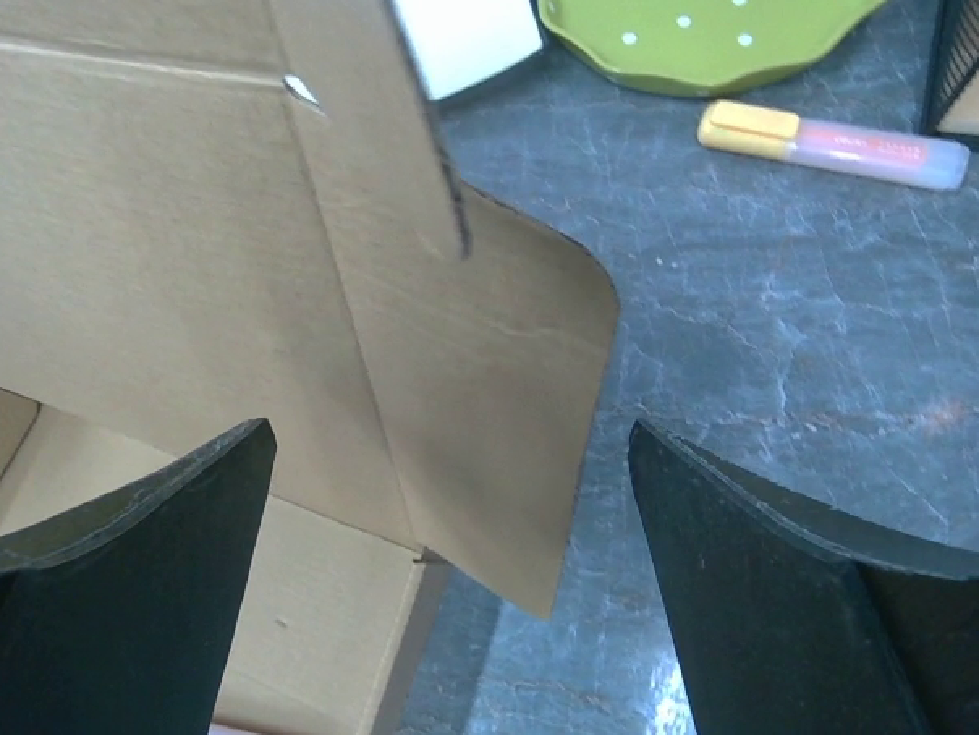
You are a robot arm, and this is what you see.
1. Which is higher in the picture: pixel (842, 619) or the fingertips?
the fingertips
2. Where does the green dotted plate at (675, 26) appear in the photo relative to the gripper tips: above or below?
above
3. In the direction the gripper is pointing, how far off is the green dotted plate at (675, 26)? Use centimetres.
27.8 cm
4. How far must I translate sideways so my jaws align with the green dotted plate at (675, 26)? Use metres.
right 0.124 m
